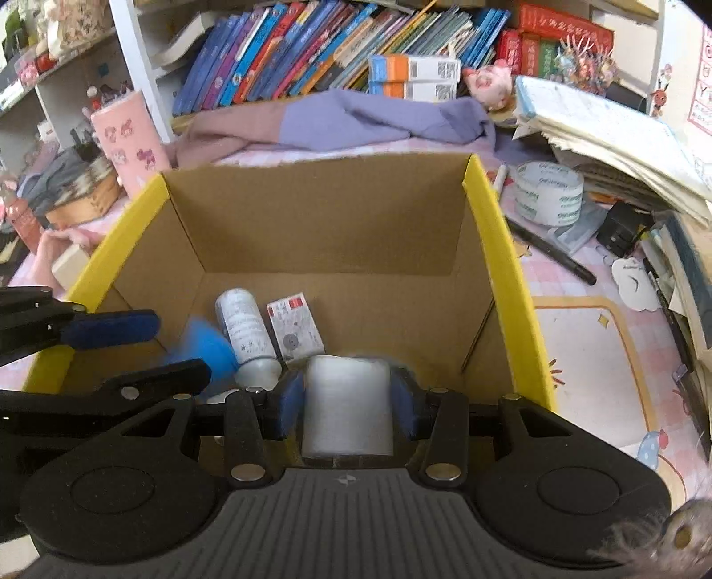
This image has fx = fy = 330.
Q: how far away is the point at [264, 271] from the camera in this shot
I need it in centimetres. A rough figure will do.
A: 29 centimetres
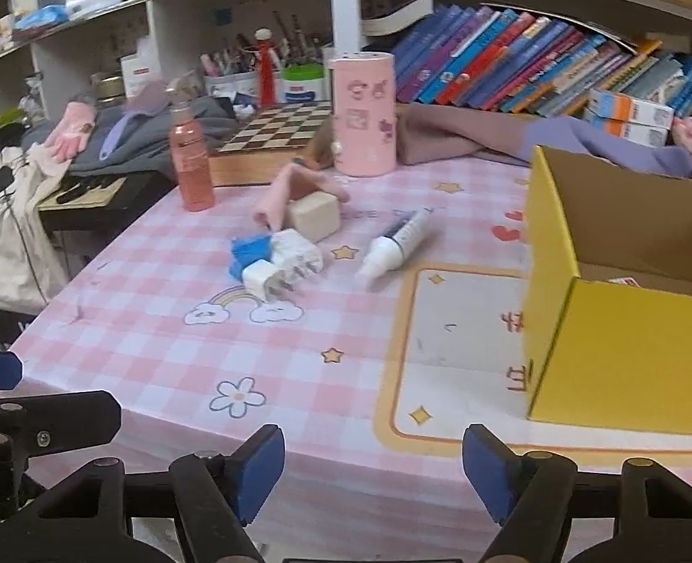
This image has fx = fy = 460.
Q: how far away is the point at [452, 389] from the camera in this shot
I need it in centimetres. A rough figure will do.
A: 31 centimetres
